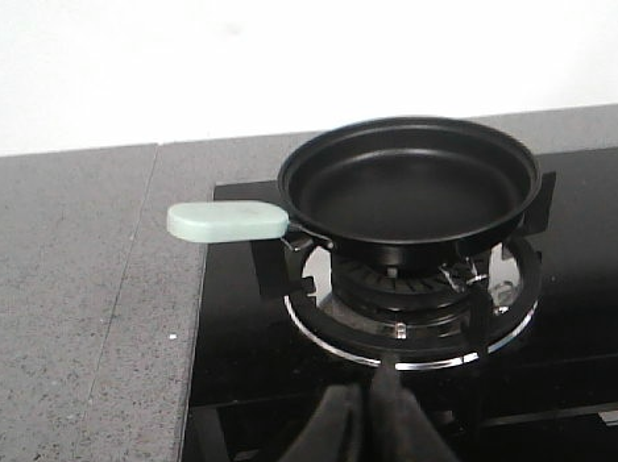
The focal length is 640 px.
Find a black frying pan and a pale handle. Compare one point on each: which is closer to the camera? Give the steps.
Black frying pan: at (414, 194), depth ≈ 44.4 cm
Pale handle: at (247, 220), depth ≈ 32.5 cm
Compare the depths: 32.5 < 44.4
Closer: pale handle
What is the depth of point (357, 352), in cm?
39.4
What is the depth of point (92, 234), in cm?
52.9
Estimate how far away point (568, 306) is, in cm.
43.5
